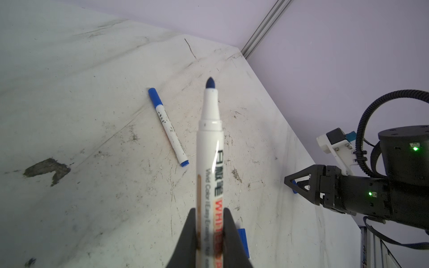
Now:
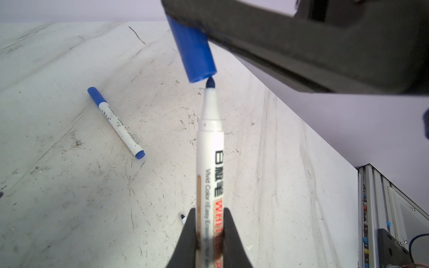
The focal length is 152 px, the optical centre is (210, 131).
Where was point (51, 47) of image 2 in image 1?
[123, 41]
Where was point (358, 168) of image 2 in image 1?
[361, 227]
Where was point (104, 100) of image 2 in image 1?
[161, 102]
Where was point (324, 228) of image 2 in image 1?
out of view
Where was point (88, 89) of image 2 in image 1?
[149, 89]
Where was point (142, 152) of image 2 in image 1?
[187, 161]
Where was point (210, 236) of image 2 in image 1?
moved
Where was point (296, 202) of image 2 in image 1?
[308, 248]
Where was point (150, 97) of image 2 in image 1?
[195, 109]
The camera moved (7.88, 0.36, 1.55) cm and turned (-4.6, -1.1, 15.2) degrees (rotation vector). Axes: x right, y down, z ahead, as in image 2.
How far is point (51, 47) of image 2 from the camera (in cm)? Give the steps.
Same point in image 1: (123, 41)
Lens distortion: small, but non-square pixels can throw off triangulation
Depth by eye ≈ 26.7 cm
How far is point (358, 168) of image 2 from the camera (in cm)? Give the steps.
Same point in image 1: (361, 227)
Lens distortion: small, but non-square pixels can throw off triangulation
Depth by eye ≈ 49.0 cm
